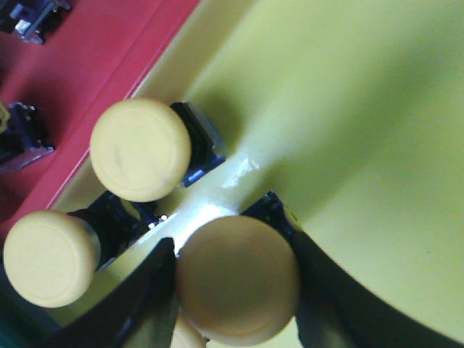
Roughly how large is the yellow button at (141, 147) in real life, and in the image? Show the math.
Physical size: about 3.8 cm
Edges: (104, 185), (175, 113)
Apparent size = sqrt((175 - 104)^2 + (185 - 113)^2) = 101 px
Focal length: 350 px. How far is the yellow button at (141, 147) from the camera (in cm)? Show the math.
Depth = focal length * physical size / apparent size = 350 * 3.8 / 101 = 13.2 cm
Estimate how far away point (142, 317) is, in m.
0.072
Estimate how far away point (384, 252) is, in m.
0.187
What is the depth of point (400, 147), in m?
0.182
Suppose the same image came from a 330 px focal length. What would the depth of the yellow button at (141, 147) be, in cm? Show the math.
Depth = focal length * physical size / apparent size = 330 * 3.8 / 101 = 12.4 cm
